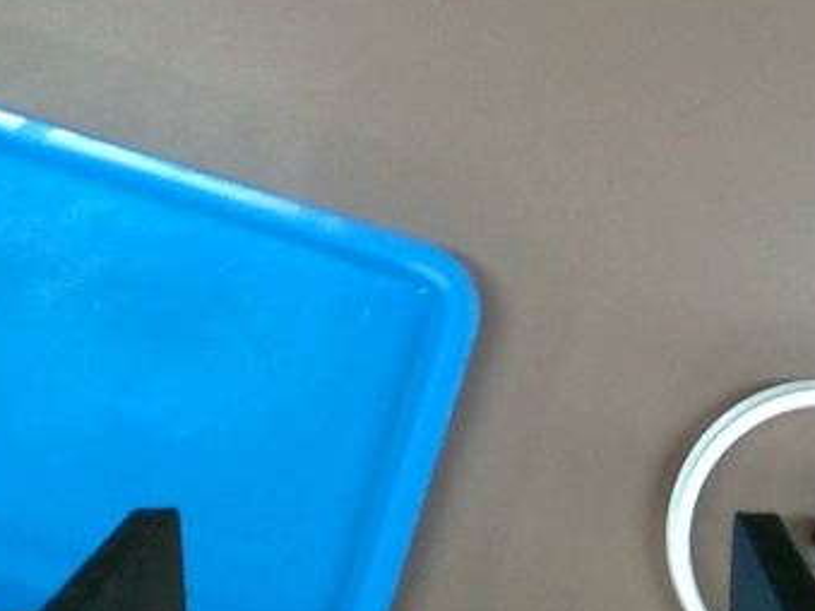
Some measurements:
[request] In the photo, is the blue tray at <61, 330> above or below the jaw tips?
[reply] above
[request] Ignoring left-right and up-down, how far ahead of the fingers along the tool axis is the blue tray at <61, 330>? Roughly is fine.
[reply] 33 cm
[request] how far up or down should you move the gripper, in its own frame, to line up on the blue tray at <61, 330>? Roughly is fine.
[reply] down 3 cm
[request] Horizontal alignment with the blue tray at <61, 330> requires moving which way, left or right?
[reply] left
